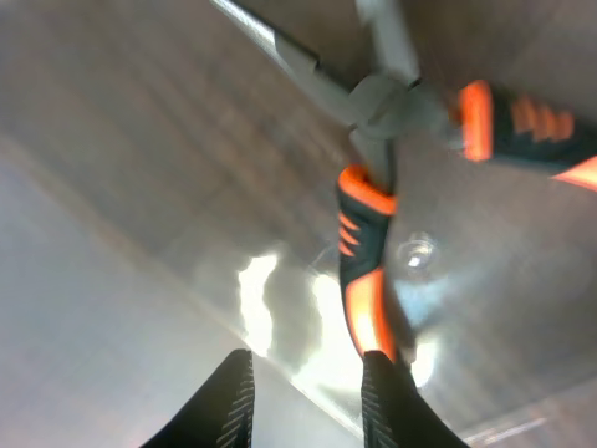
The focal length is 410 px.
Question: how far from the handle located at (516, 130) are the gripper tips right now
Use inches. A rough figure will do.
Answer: 3 inches.

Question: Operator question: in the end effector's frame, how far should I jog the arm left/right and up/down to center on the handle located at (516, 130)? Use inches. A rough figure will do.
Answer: Right by 2 inches, then up by 2 inches.

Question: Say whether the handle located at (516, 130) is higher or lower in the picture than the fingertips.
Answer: Higher.

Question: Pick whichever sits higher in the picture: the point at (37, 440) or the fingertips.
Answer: The fingertips.

